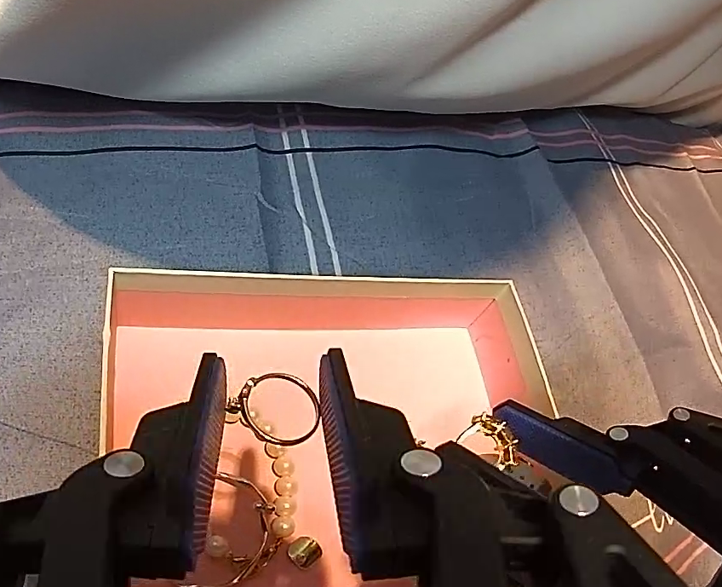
Operator: Is it the case that the surface at <510, 80> is closer to the camera than the surface at <322, 296>?
Robot: No.
Operator: please estimate depth for the surface at <137, 118>
Tell me briefly.
Robot: The surface at <137, 118> sits 30.3 cm from the camera.
Operator: delta depth the surface at <589, 89> vs the surface at <250, 19>? Use a full sentence.
Robot: Along the depth axis, the surface at <589, 89> lies beyond the surface at <250, 19> by 18.2 cm.
Operator: the depth at the surface at <622, 470>? Use a full sentence.
Robot: The camera sees the surface at <622, 470> at a depth of 14.7 cm.
Operator: Check whether the distance from the camera to the surface at <530, 261> is below 20 cm.
Robot: No.
Operator: distance the surface at <510, 80> and the surface at <589, 89>
Use a full sentence.
Robot: Going straight from the surface at <510, 80> to the surface at <589, 89> covers 15.2 cm.
Operator: How far apart, point to point, are the surface at <622, 470> and the surface at <322, 296>? Use a full sentence.
Robot: The surface at <622, 470> and the surface at <322, 296> sit about 15.2 cm from each other.
